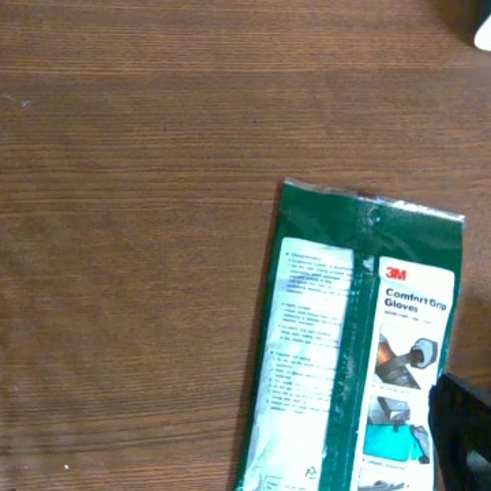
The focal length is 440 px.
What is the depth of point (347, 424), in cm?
29.6
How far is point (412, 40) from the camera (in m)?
0.358
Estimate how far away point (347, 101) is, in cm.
34.6
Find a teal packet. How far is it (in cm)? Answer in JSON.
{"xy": [366, 253], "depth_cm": 31.7}
